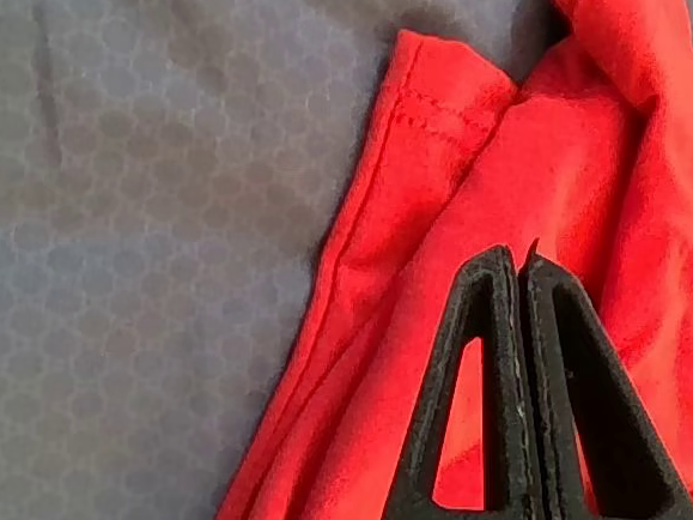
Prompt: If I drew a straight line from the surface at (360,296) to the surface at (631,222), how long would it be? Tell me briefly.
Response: approx 7.2 cm

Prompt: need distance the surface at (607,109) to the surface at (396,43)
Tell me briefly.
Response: Best guess: 5.7 cm.

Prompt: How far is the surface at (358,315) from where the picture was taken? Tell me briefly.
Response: Approximately 19.6 cm.

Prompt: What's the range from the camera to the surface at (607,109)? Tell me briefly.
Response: I'd say 19.8 cm.

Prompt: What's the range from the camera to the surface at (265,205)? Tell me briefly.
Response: Maybe 18.7 cm.

